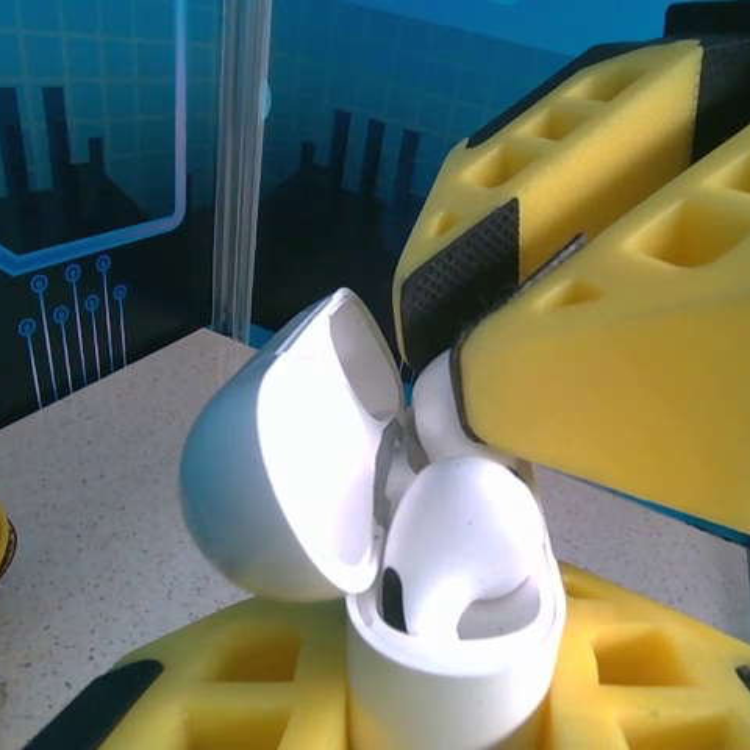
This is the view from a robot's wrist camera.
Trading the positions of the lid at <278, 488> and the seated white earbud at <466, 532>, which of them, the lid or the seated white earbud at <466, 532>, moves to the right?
The lid
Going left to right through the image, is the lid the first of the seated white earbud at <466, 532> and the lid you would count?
Yes
